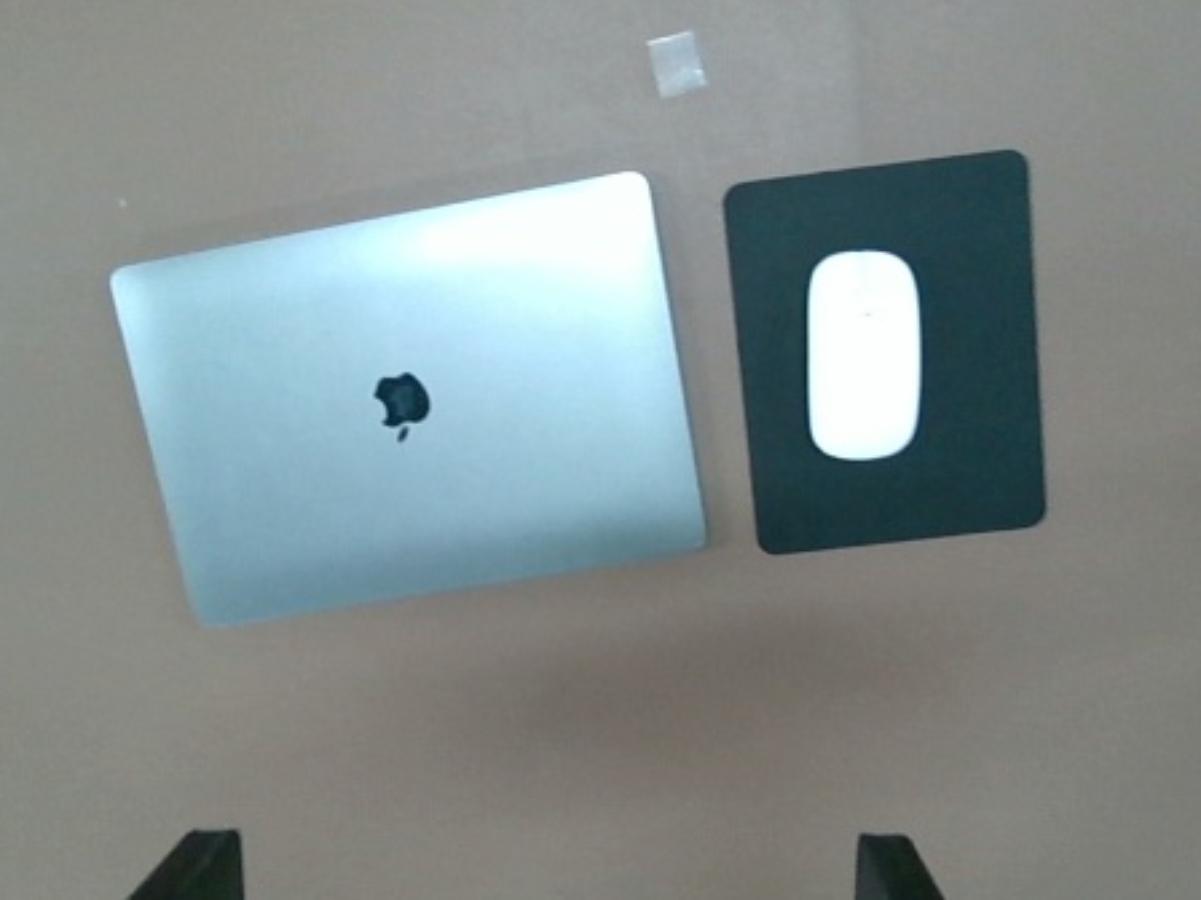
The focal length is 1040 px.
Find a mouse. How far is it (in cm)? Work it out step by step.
Position in the image: (867, 357)
Opposite edges: (864, 250), (864, 459)
Size in the image = 459 - 250 = 209 px
Actual size ~ 11.4 cm
Distance = focal length * actual size / size in the image = 1040 * 11.4 / 209 = 56.7 cm
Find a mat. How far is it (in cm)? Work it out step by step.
Position in the image: (958, 245)
Opposite edges: (873, 166), (911, 539)
Size in the image = sqrt((911 - 873)**2 + (539 - 166)**2) = 375 px
Actual size ~ 20.6 cm
Distance = focal length * actual size / size in the image = 1040 * 20.6 / 375 = 57.1 cm
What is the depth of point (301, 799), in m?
0.631
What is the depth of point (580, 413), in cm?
56.9
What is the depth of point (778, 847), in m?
0.623
